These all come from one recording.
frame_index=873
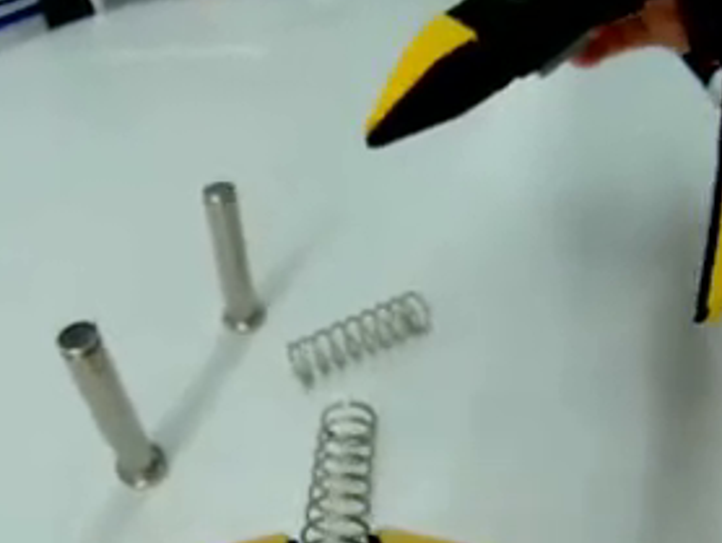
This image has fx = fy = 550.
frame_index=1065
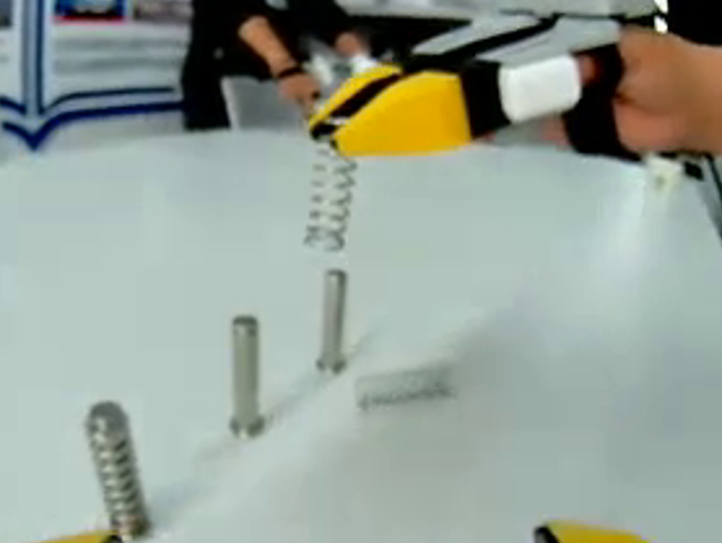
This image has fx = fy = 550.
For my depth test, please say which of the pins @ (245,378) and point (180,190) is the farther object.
point (180,190)

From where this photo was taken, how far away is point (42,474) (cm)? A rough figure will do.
20

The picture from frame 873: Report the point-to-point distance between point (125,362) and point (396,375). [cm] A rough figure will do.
10

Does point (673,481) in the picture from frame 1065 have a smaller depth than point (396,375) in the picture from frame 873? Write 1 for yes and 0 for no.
0

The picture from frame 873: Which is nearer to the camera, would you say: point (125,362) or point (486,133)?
point (125,362)

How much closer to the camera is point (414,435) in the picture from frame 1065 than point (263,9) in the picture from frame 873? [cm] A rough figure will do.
58

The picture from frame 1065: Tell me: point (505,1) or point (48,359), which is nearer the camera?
point (505,1)

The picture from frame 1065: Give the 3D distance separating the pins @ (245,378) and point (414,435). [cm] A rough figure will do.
9

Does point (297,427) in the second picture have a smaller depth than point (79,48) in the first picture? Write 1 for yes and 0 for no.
1

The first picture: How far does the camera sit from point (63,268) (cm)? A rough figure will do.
25

